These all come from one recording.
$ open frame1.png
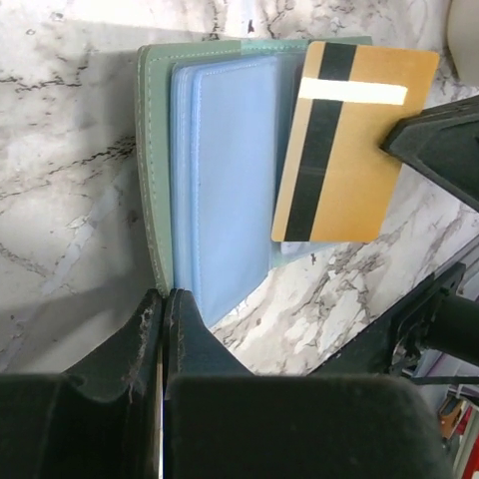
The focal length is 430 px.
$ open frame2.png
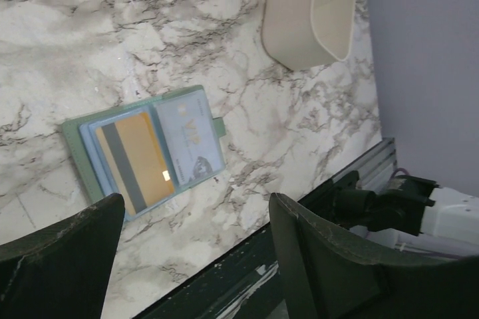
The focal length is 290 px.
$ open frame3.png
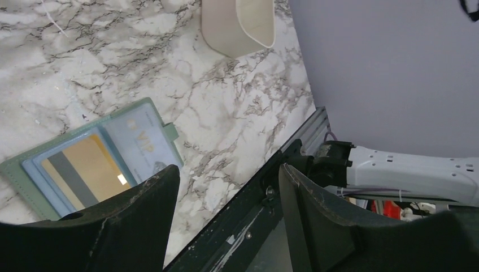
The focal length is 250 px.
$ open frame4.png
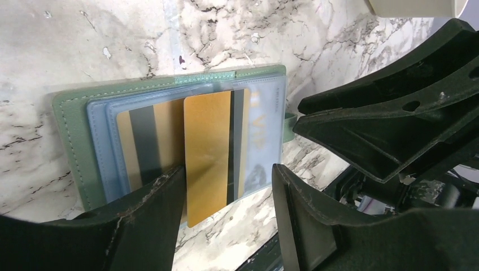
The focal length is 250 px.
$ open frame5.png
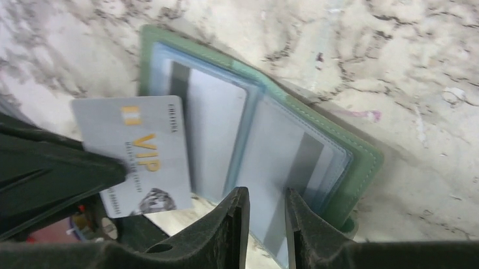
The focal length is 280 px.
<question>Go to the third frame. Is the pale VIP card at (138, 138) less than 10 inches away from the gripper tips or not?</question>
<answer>Yes</answer>
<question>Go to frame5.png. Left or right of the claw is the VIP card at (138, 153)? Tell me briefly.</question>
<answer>It's left for the VIP card at (138, 153).</answer>
